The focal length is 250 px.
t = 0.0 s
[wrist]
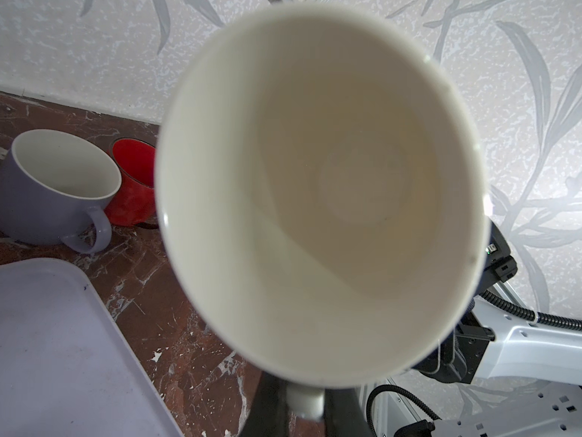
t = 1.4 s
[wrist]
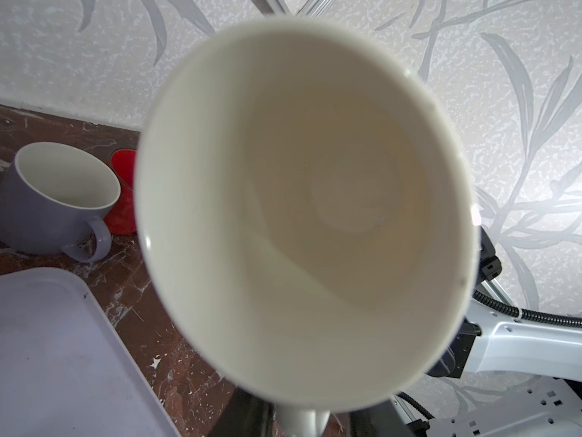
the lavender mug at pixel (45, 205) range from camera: 24.1 cm
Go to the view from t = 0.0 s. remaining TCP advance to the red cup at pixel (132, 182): 23.6 cm
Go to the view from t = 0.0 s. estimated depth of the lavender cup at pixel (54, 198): 23.8 cm
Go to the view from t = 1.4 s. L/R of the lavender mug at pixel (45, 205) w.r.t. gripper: left
